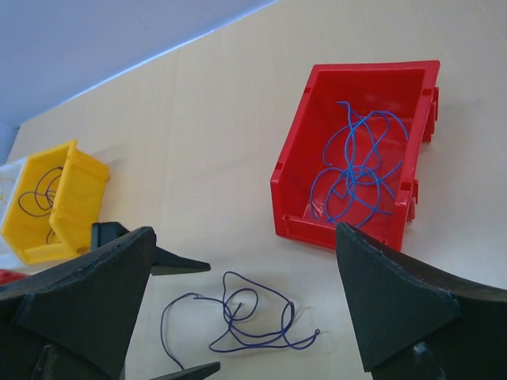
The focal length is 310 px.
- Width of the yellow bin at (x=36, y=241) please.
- Around 138 millimetres.
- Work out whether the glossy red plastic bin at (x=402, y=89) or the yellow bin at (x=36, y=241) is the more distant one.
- The yellow bin.
